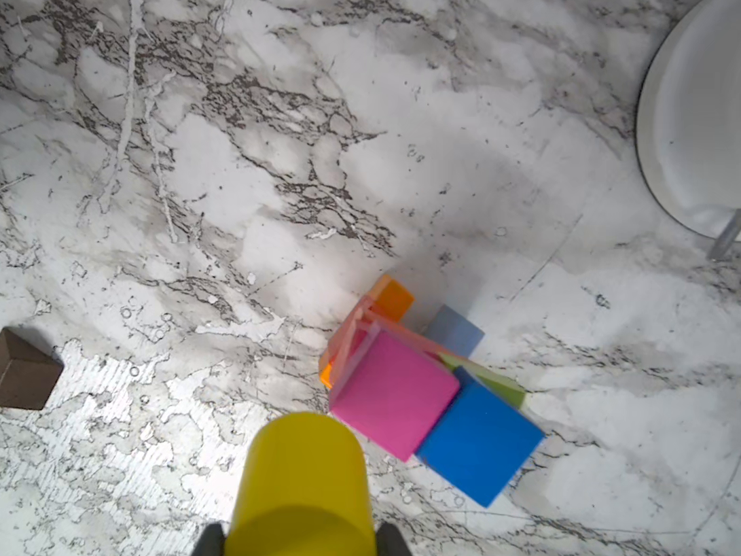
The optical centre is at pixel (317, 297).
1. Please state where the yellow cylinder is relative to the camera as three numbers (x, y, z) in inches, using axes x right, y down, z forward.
(0.0, 1.7, 3.3)
